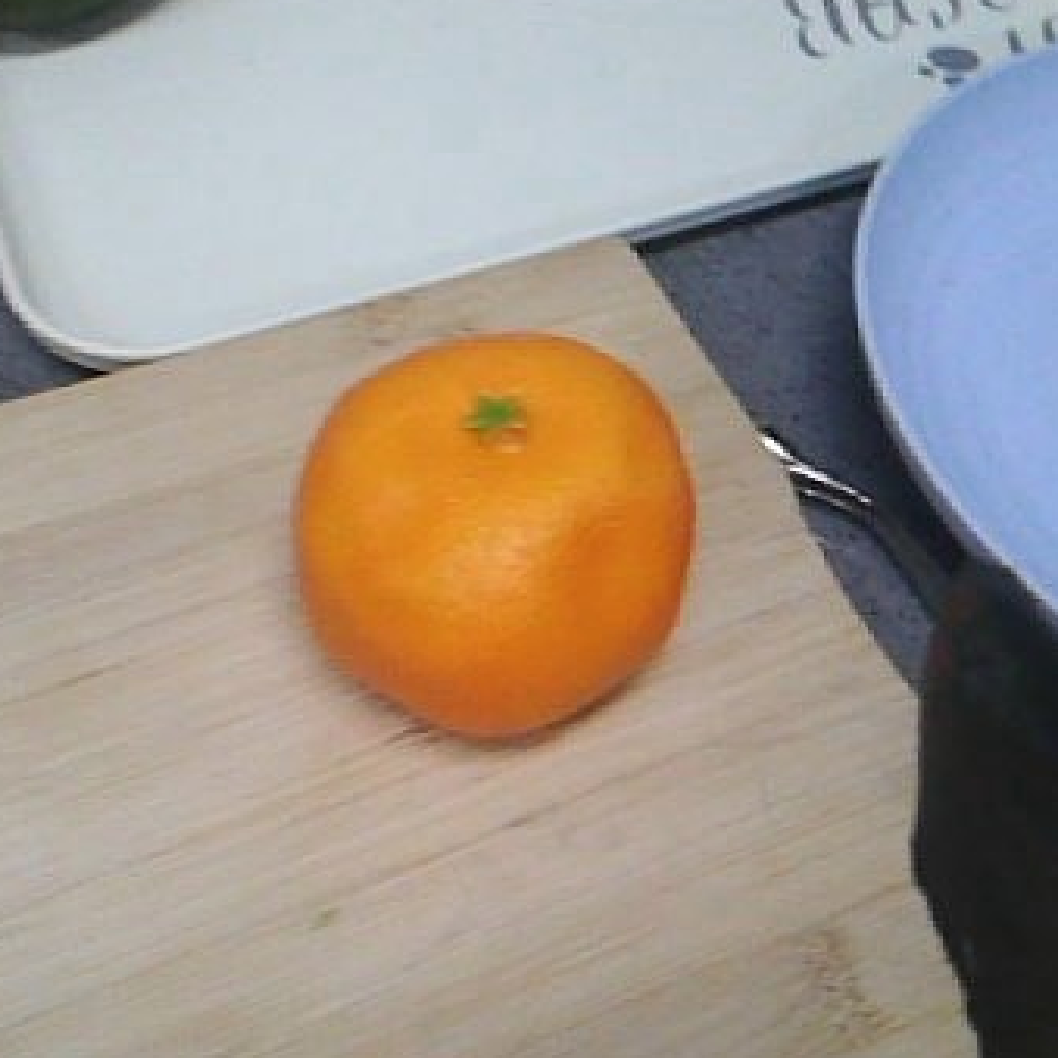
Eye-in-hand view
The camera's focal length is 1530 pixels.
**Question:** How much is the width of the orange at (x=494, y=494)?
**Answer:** 7.0 cm

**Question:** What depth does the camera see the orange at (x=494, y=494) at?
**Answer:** 25.6 cm

